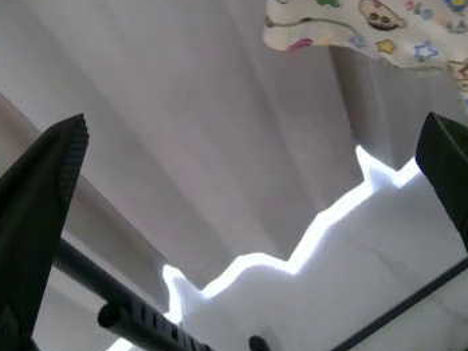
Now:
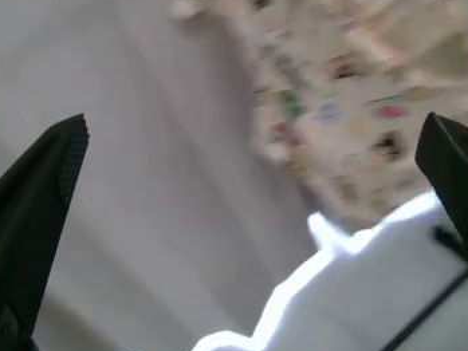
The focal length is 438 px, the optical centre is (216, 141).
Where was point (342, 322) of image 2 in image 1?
[381, 254]
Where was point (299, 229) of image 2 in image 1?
[347, 159]
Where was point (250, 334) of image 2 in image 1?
[286, 257]
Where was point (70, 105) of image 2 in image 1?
[124, 5]
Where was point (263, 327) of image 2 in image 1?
[300, 251]
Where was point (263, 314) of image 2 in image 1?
[302, 238]
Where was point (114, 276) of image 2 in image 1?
[159, 186]
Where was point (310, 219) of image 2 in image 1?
[358, 149]
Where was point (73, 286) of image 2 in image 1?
[120, 190]
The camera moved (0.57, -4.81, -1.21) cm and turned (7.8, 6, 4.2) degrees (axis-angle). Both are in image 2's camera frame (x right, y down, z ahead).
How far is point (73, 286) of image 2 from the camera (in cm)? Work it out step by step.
In image 1: (120, 190)
Lens distortion: small
Without the rotation = (120, 190) rotated by (-7.8, -6, -4.2) degrees = (74, 263)
Disparity in y = 263 − 286 = -23 px
Pixels from centre = 263 − 141 = 122 px
Depth = (focal length × move down − pixels from centre × move ahead) / disparity = (438 × (-4.81) − 122 × (-1.21)) / (-23) = (-2106.78 − (-147.62)) / (-23) = -1959.16 / (-23) = 85.2 cm
